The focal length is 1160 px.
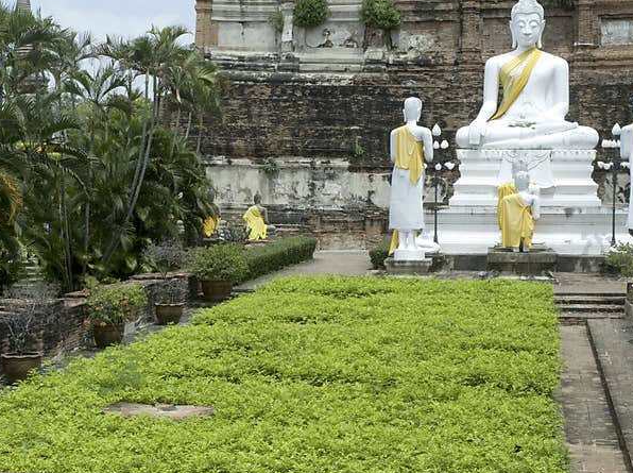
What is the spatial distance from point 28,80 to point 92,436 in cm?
1378

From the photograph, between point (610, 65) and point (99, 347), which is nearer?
point (99, 347)

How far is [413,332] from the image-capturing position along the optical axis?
36.4 ft

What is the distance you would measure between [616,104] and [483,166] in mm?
9082

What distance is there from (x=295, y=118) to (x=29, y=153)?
17.5 m

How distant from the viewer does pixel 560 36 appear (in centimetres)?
3483

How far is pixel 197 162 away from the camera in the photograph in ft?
70.8

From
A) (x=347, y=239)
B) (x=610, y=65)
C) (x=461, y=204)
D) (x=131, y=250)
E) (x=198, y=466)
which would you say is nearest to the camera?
(x=198, y=466)

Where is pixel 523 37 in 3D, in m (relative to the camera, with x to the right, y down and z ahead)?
(4.19, -4.03, 23.74)

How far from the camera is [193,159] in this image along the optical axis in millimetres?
21365

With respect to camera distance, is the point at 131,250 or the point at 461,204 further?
the point at 461,204

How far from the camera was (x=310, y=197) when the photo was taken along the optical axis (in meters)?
30.1

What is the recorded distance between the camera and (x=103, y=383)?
8.83 metres

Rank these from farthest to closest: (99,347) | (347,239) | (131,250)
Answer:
(347,239)
(131,250)
(99,347)

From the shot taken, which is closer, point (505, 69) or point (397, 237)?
point (397, 237)

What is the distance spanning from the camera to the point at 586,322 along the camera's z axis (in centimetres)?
1453

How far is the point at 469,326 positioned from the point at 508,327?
0.39m

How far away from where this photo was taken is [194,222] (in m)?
21.4

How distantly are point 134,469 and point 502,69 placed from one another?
1882 cm

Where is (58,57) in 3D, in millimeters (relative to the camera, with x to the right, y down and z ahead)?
(-3758, -2601, 17106)

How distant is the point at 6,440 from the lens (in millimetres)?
6986

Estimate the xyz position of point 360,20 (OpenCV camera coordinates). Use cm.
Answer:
(134, -656, 3568)

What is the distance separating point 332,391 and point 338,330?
9.57 feet
